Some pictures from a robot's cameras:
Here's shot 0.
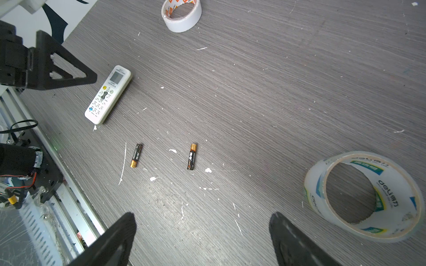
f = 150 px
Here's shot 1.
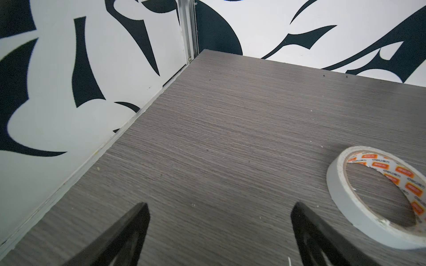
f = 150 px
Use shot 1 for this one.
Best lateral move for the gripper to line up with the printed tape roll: right.
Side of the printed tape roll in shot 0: right.
